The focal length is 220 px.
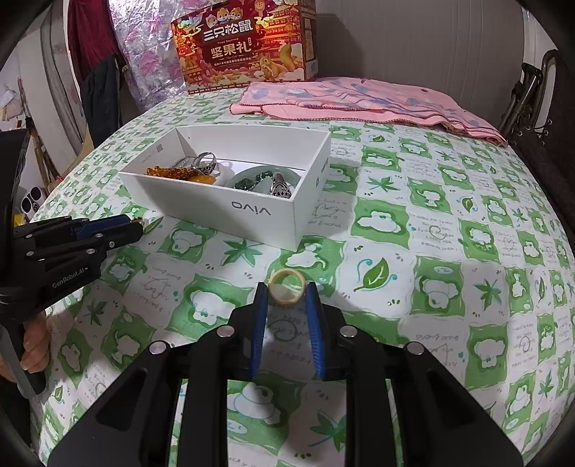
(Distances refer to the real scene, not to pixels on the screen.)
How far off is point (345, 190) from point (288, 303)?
11.2cm

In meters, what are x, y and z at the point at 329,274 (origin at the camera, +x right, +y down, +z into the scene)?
(0.027, 0.024, 0.134)

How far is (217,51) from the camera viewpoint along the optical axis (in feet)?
1.386

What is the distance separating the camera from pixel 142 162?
0.192 m

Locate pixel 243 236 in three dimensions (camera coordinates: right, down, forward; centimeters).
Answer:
(-3.1, 0.1, 16.0)

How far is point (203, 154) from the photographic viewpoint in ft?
0.704

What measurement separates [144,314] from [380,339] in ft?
0.495

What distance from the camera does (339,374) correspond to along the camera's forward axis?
0.209 feet

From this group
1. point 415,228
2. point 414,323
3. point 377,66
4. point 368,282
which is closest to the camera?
point 414,323

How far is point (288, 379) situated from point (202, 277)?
3.37 inches

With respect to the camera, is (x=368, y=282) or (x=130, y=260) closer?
(x=368, y=282)

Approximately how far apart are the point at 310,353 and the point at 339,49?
0.756 m

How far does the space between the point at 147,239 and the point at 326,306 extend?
6.32 inches

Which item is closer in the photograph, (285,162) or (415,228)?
(415,228)

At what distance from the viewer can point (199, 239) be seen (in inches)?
6.39

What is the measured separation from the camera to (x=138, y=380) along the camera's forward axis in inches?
1.91

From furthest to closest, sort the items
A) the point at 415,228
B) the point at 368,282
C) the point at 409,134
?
the point at 409,134, the point at 415,228, the point at 368,282

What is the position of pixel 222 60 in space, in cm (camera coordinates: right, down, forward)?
(-17.2, -47.7, 44.5)

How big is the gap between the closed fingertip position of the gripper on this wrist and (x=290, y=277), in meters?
0.012

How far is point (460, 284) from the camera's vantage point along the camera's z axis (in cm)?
11.6

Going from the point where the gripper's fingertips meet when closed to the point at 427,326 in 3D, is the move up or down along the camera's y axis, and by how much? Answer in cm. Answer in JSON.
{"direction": "down", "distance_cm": 1.8}

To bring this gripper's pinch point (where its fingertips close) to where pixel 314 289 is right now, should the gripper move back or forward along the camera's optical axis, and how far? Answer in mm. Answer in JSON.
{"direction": "back", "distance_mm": 18}

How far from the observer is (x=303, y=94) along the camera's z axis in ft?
1.139

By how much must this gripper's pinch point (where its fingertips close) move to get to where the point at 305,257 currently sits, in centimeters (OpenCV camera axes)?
(1.2, -2.2, 1.6)

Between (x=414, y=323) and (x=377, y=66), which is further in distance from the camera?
(x=377, y=66)

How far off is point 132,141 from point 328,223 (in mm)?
429

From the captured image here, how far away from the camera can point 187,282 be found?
0.139 meters
